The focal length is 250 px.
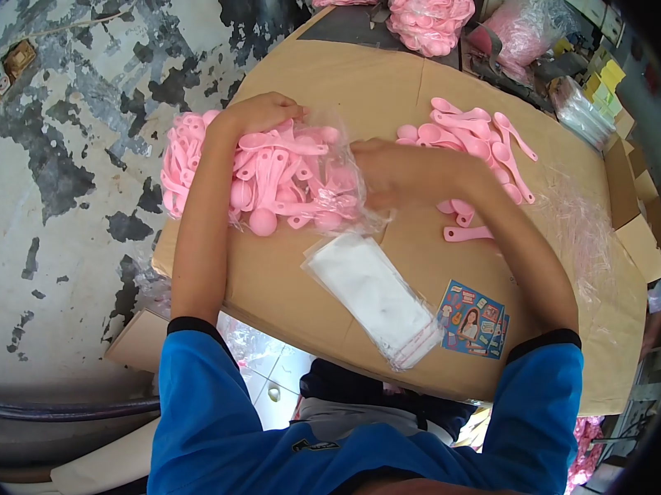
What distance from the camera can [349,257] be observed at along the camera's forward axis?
0.312 metres

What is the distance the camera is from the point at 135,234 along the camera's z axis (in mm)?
752

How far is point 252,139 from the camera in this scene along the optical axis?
0.287 metres

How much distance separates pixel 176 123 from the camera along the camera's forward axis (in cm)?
35.0

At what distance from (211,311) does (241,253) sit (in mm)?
90

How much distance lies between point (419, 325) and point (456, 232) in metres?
0.131

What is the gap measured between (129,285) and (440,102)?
1156 millimetres

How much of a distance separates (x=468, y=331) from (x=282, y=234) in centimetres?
27.4

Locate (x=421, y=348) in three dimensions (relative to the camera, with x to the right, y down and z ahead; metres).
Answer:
(0.109, 0.119, 0.271)

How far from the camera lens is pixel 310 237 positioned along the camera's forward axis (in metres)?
0.327

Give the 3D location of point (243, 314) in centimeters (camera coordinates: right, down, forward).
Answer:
(-11.2, 8.8, 31.0)

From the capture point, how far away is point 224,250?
293mm

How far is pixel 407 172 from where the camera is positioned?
0.716 feet

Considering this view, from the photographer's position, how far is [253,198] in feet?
1.031

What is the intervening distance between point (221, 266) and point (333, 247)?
14.1 centimetres

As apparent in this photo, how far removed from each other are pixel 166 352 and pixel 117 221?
72.9 cm

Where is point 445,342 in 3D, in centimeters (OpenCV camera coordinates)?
(14.3, 11.5, 27.1)

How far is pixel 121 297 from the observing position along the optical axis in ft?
2.439
